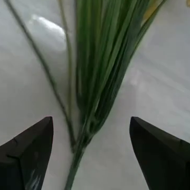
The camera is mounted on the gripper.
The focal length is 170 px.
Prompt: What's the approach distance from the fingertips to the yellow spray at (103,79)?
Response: approximately 2.0 cm

